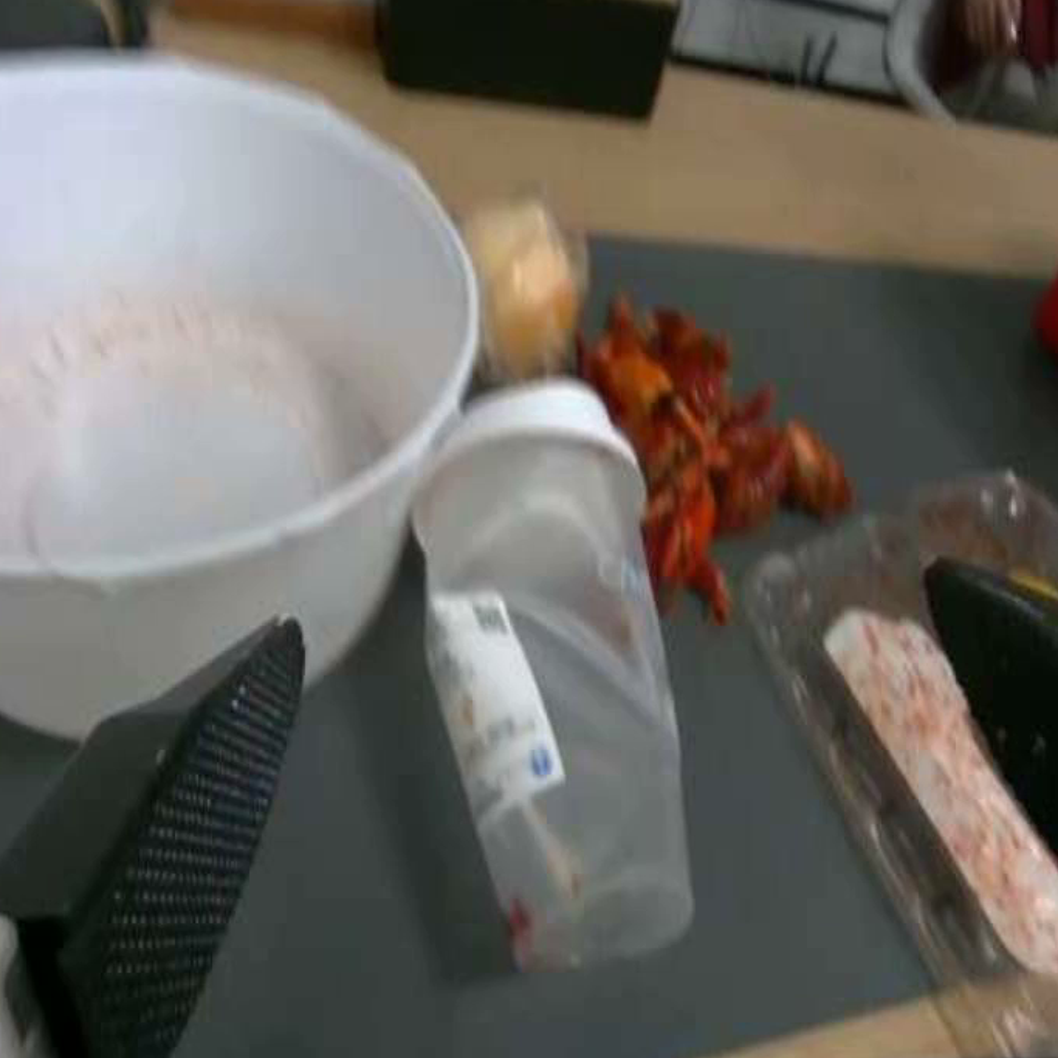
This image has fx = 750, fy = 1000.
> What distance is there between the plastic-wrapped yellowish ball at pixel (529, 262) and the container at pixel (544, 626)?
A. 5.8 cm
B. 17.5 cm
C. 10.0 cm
B. 17.5 cm
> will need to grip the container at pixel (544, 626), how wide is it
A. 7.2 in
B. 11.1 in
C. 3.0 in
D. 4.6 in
C. 3.0 in
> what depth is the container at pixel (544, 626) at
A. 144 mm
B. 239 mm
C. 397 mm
B. 239 mm
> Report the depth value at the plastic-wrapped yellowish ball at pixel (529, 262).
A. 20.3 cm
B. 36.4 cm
B. 36.4 cm
